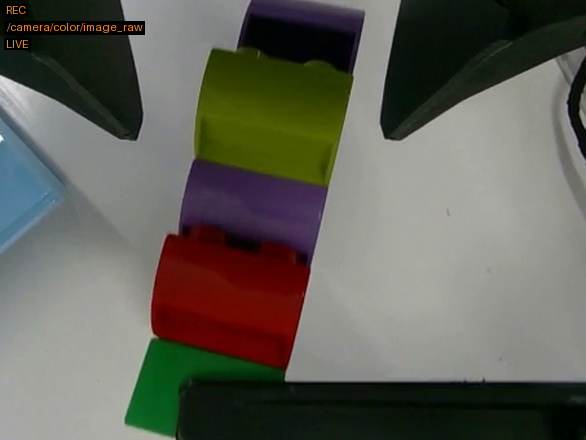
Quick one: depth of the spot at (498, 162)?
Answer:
371 millimetres
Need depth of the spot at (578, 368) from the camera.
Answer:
432 millimetres
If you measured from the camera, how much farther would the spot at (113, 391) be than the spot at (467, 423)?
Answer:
178 millimetres
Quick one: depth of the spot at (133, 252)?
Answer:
272 millimetres
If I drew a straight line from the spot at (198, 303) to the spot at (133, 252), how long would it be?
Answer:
179 millimetres
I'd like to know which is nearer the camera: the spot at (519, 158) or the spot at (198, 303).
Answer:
The spot at (198, 303)
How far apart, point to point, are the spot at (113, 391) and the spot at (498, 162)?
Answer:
296 millimetres
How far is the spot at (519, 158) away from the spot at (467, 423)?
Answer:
321 millimetres
